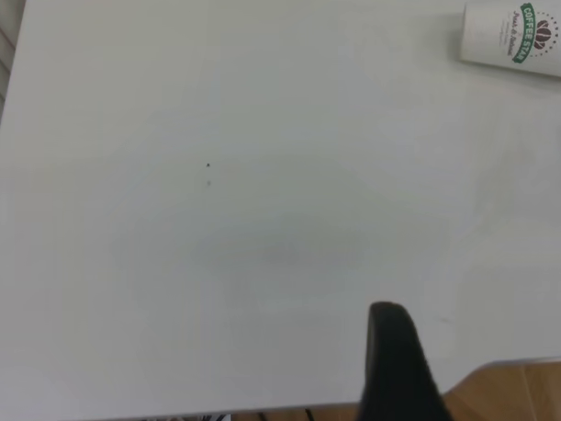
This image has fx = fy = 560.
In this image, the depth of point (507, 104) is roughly 577 millimetres.
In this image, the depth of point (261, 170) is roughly 557 millimetres.
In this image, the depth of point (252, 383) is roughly 467 millimetres.
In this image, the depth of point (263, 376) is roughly 469 millimetres.
